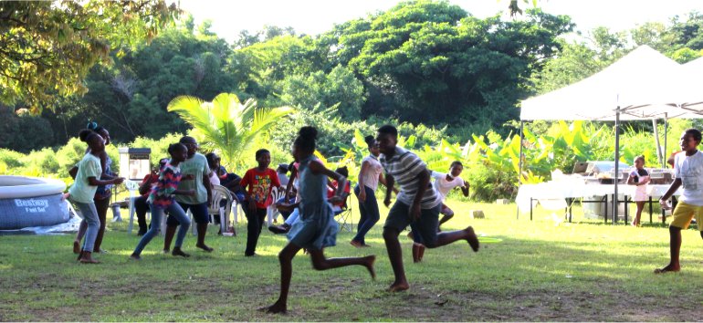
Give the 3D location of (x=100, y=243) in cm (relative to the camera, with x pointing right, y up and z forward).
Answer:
(-326, -106, 1191)

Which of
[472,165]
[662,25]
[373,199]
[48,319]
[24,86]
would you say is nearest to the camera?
[48,319]

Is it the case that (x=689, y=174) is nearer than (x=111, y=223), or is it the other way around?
(x=689, y=174)

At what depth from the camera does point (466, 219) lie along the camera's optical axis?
18.1 m

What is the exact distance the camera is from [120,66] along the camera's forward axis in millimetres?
51062

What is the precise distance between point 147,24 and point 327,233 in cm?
907

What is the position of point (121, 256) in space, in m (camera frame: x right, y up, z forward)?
(-2.83, -1.18, 11.27)

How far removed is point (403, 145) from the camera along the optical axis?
1069 inches

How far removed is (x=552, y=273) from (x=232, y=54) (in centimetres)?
4649

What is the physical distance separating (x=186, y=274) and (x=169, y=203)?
1.38 meters

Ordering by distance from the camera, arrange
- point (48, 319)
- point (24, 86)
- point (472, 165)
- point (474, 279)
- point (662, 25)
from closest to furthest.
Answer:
point (48, 319) → point (474, 279) → point (24, 86) → point (472, 165) → point (662, 25)

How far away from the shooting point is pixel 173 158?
421 inches

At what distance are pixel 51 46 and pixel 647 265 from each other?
9.78 metres

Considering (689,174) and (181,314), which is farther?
(689,174)

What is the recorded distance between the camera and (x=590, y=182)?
17156 mm

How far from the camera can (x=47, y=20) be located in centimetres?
1255

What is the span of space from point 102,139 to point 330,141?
90.6ft

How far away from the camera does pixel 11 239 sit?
13.7m

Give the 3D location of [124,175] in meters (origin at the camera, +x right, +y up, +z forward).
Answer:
(-4.47, -0.28, 18.03)

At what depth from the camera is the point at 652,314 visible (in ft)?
23.4

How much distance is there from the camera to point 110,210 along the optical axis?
21.0 meters

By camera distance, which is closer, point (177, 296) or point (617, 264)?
point (177, 296)

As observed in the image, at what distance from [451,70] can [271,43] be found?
14.4 meters
